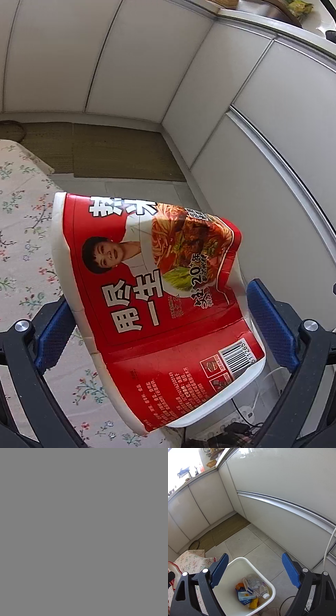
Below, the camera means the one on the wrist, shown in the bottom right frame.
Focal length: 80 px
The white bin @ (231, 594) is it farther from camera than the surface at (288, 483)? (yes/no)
yes
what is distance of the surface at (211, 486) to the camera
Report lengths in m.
0.756 metres
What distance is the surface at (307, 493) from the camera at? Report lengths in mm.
165 millimetres
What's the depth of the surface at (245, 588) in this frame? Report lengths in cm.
38.8 centimetres
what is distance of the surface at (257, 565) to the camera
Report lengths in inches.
21.3 inches
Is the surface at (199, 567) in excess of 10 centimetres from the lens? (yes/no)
yes
